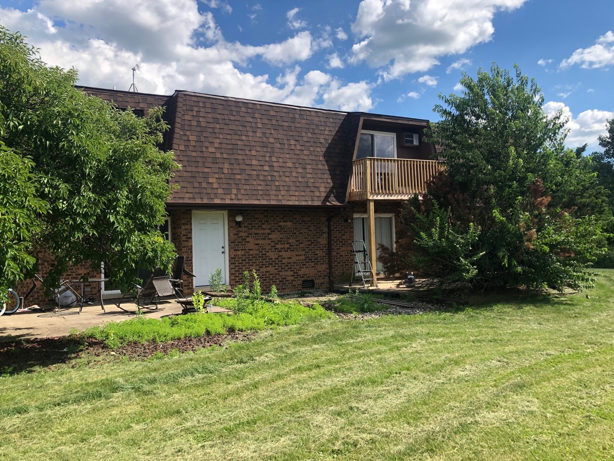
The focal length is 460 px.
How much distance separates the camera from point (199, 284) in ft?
37.7

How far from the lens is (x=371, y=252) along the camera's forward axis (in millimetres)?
12305

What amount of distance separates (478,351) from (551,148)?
7234 mm

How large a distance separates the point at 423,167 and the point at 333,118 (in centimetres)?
309

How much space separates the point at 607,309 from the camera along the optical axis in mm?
8477

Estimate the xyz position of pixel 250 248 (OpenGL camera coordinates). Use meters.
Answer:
(-1.49, -0.48, -12.13)

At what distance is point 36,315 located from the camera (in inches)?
350

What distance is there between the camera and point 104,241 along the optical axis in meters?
5.99

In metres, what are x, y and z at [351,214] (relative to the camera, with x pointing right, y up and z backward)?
(1.34, 0.49, -13.85)

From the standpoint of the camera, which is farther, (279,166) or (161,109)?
(279,166)

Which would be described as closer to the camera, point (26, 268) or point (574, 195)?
point (26, 268)

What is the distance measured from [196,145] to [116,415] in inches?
336

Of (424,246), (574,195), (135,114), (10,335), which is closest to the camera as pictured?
(10,335)

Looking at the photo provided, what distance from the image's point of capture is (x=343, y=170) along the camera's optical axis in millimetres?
13484

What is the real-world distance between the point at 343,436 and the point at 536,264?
752cm

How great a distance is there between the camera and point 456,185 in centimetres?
1062

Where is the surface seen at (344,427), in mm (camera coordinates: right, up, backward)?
(291, -1520, -3543)

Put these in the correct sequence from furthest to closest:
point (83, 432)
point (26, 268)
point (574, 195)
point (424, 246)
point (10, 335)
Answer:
1. point (574, 195)
2. point (424, 246)
3. point (10, 335)
4. point (26, 268)
5. point (83, 432)

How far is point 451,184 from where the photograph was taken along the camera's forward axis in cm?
1063

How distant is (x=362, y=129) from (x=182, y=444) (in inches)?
489

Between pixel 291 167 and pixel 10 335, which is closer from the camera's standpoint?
pixel 10 335

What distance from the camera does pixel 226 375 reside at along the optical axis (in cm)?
495

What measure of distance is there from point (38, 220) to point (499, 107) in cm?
972
